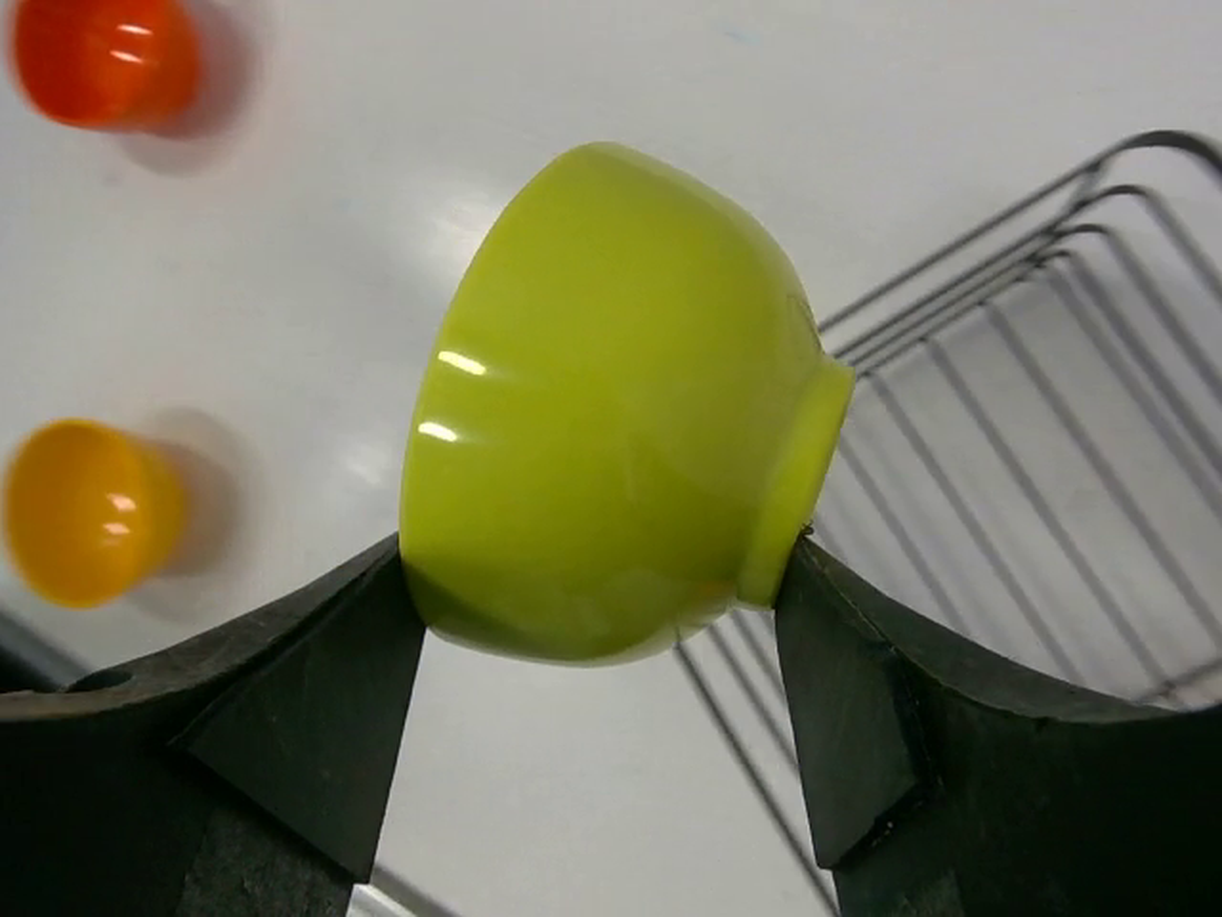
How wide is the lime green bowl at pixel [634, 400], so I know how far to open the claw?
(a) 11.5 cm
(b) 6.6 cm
b
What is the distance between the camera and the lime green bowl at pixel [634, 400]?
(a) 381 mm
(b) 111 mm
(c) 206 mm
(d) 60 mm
b
